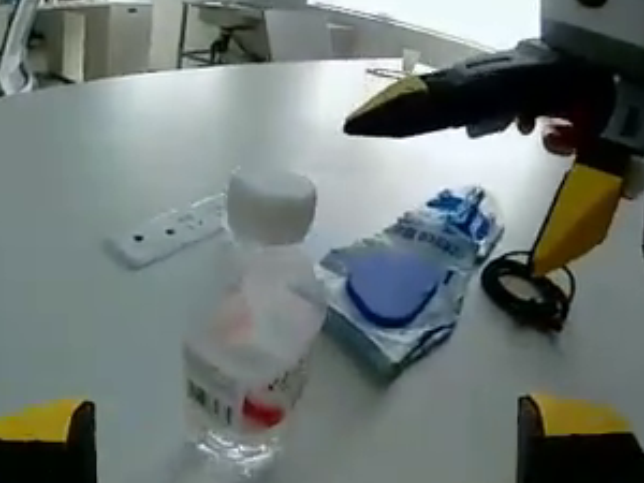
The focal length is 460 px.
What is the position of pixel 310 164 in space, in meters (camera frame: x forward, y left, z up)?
(0.643, 0.017, 0.111)

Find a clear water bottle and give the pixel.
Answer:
(247, 340)

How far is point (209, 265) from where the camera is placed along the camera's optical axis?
396 millimetres

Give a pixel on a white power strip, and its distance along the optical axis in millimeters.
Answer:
[170, 232], 425 millimeters

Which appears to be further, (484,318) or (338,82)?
(338,82)

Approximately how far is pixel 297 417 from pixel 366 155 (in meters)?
0.514

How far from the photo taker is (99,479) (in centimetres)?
20.4

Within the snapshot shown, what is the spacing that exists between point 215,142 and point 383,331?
42.0 centimetres

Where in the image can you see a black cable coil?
[531,290]

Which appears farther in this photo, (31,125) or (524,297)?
(31,125)

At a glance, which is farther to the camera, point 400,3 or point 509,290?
point 400,3

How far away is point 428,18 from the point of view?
2.361m

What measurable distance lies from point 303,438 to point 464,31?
2544 mm

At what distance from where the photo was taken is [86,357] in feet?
0.898

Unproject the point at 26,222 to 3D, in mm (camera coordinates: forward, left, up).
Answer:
(381, 293, 14)

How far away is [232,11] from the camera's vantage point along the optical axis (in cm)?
275.4

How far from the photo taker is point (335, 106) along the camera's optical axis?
96.5cm

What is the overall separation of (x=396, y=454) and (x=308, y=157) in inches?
18.85

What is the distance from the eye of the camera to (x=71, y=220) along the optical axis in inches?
15.90

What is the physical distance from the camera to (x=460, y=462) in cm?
26.4

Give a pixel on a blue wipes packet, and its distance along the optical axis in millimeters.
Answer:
(402, 286), 406 millimeters
